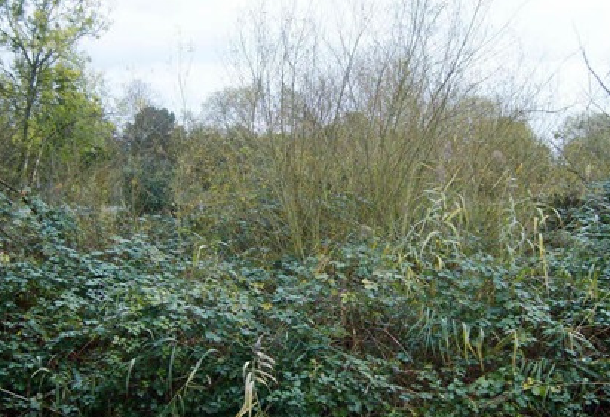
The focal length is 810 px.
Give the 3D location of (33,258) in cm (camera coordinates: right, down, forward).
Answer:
(-211, 39, 622)

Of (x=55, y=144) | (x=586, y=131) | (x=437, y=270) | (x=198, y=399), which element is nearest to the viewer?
(x=198, y=399)

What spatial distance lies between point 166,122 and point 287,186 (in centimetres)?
762

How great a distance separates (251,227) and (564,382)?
3941mm

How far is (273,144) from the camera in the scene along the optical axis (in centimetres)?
825

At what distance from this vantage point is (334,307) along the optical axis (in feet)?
18.3

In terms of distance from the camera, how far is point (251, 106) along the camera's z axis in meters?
8.66

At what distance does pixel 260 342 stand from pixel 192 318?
46cm

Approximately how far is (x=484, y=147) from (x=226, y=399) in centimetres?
471

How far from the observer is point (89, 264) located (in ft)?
20.3

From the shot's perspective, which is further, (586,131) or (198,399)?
(586,131)

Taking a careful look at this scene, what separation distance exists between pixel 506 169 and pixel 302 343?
4.06 m

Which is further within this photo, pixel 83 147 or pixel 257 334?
pixel 83 147

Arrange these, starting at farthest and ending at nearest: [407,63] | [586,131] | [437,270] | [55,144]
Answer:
[55,144], [586,131], [407,63], [437,270]

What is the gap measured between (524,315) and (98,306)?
2.88 meters

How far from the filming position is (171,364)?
4824 millimetres

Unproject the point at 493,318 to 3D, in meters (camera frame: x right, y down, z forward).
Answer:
(1.26, 0.74, 5.52)

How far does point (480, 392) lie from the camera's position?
4.95 meters

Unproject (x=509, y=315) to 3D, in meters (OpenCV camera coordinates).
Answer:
(1.37, 0.72, 5.52)

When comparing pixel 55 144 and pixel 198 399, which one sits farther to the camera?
pixel 55 144

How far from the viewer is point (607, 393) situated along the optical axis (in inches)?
201

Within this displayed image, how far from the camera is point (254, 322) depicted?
202 inches

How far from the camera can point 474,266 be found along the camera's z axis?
19.0ft
